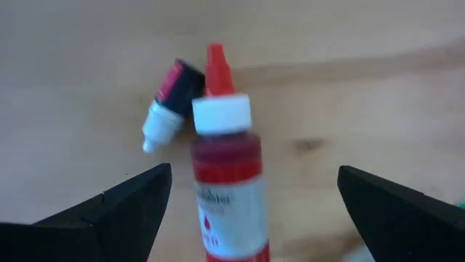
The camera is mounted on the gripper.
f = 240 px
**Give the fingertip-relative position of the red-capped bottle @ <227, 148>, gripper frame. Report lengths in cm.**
left 1.3 cm, up 1.3 cm, back 0.1 cm

